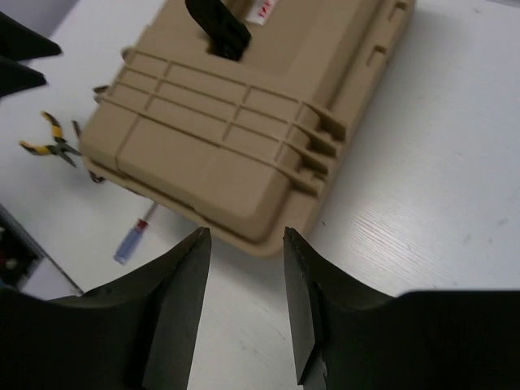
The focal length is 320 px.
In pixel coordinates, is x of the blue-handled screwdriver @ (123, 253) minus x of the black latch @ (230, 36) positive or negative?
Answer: negative
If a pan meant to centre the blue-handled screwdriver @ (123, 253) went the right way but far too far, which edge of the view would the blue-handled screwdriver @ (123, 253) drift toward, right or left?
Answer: right
